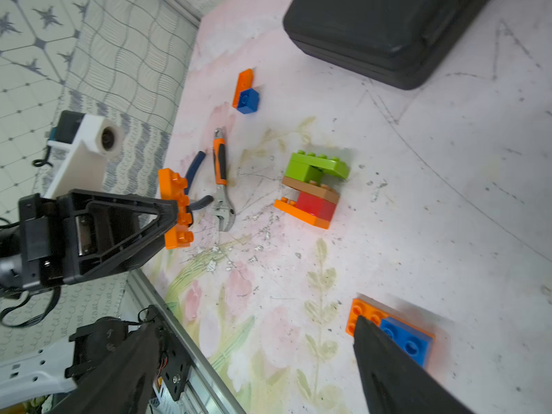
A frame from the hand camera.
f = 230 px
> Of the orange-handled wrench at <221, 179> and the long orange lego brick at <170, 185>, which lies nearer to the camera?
The long orange lego brick
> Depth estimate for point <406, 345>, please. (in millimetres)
183 mm
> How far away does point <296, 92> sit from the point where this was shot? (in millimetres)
348 mm
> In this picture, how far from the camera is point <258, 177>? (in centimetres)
36.7 cm
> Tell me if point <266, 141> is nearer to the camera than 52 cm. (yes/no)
Yes
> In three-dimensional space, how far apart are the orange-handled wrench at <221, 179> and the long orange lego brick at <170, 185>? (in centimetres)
22.9 cm
